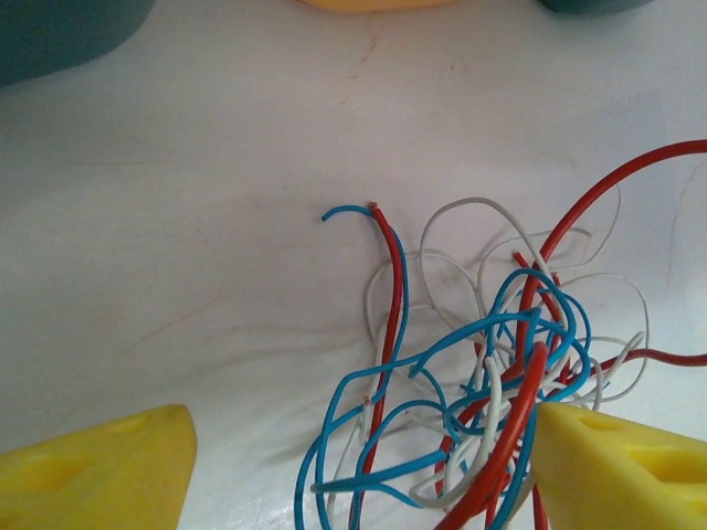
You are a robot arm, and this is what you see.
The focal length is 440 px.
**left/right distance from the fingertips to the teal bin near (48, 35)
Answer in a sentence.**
To be in line with the teal bin near (48, 35), the fingertips should slide 58 mm left.

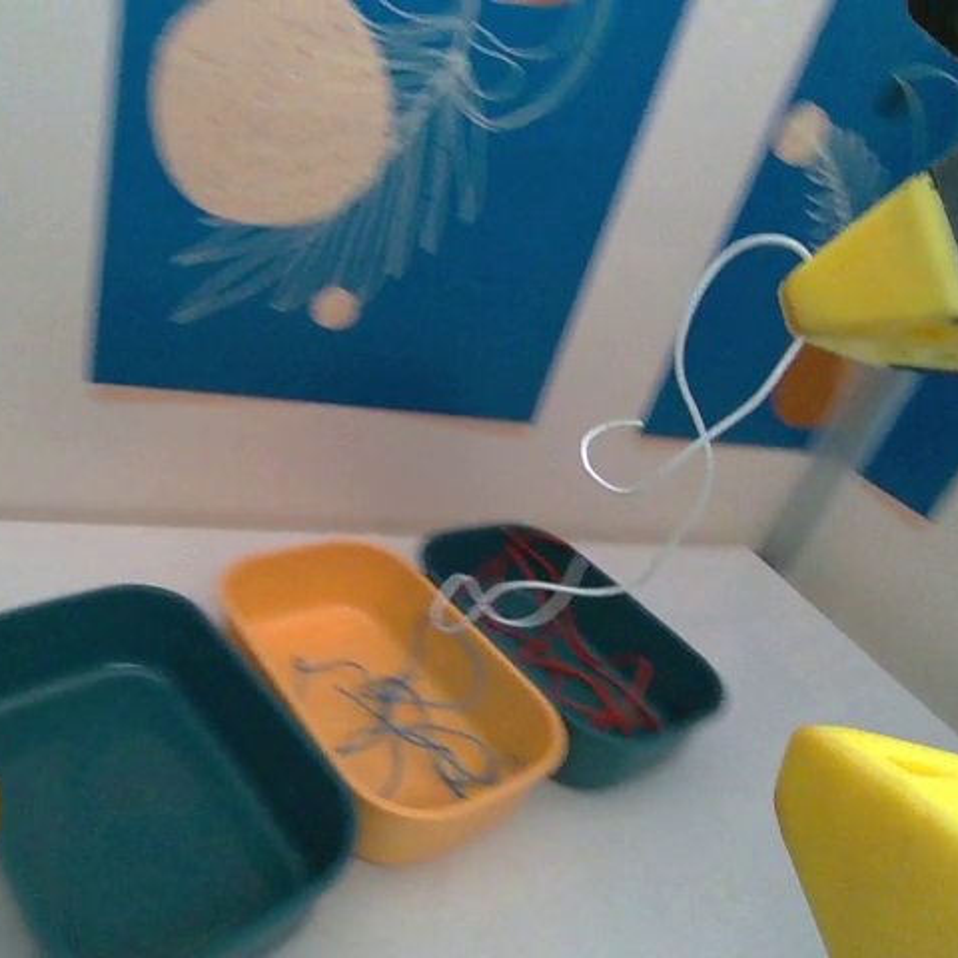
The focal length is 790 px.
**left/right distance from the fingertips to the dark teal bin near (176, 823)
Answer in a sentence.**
To be in line with the dark teal bin near (176, 823), the fingertips should slide 114 mm left.

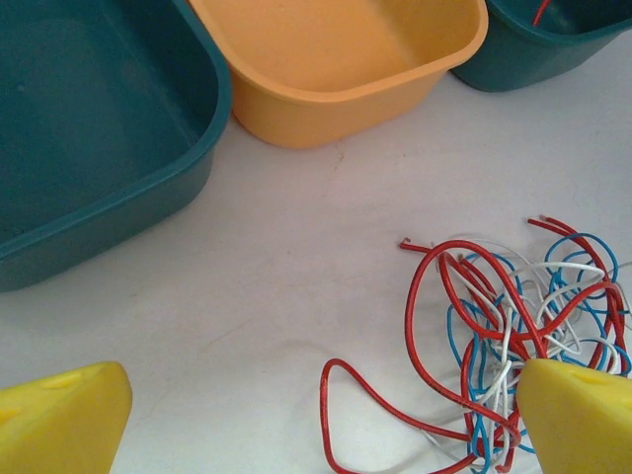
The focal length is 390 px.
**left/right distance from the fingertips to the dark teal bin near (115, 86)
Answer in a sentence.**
To be in line with the dark teal bin near (115, 86), the fingertips should slide 121 mm left.

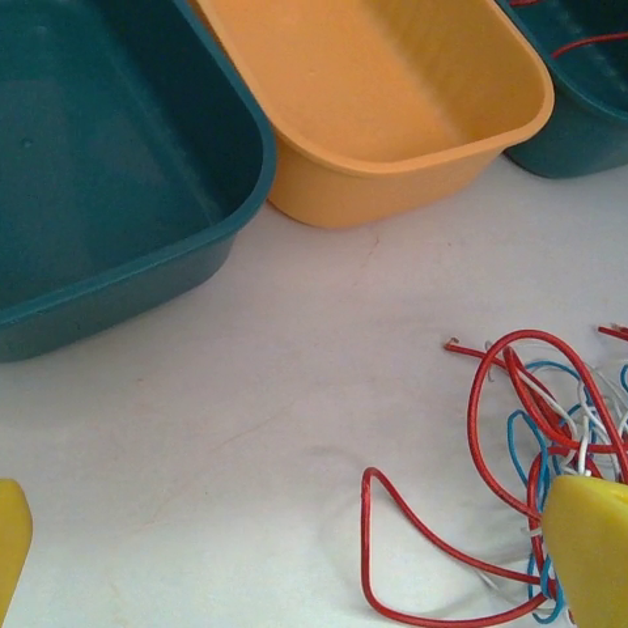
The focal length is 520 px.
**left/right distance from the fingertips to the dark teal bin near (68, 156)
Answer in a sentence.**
To be in line with the dark teal bin near (68, 156), the fingertips should slide 108 mm left.

